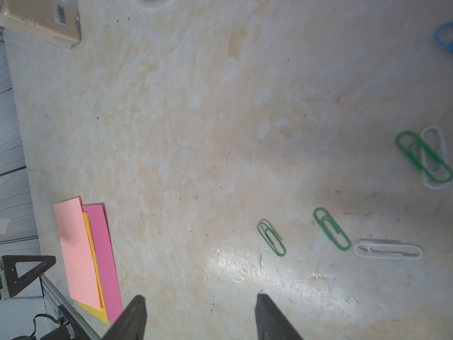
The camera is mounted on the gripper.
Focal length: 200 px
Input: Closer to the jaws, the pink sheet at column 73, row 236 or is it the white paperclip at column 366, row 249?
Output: white paperclip
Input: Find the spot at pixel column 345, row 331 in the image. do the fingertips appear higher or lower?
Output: higher
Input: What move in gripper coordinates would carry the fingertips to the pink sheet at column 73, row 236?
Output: left 27.5 cm, down 18.7 cm and forward 26.6 cm
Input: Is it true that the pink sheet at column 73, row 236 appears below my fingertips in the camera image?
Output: no
